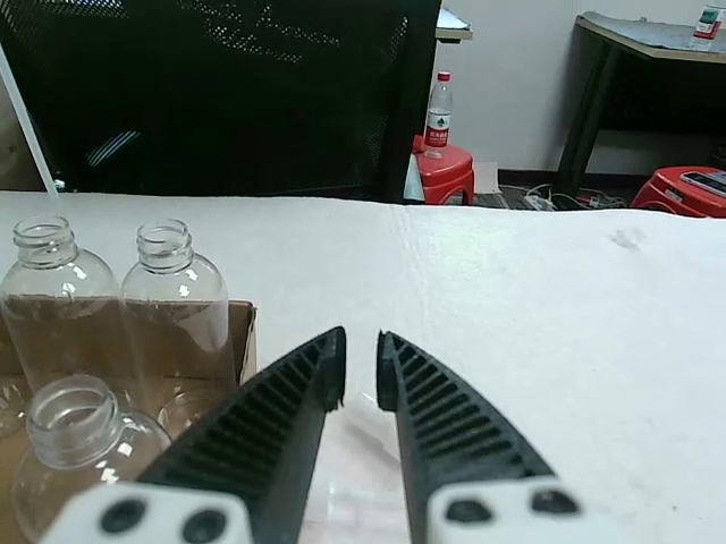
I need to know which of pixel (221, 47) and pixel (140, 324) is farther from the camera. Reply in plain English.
The more distant is pixel (221, 47).
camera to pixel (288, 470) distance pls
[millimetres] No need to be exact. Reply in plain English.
About 94 mm from the camera.
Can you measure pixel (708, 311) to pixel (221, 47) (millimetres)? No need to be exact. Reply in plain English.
That's roughly 514 mm.
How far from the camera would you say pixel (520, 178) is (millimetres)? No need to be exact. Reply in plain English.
Roughly 2359 mm from the viewpoint.
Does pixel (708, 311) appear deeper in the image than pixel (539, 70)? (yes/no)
No.
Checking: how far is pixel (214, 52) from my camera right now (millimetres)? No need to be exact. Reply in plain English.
Depth: 541 mm.
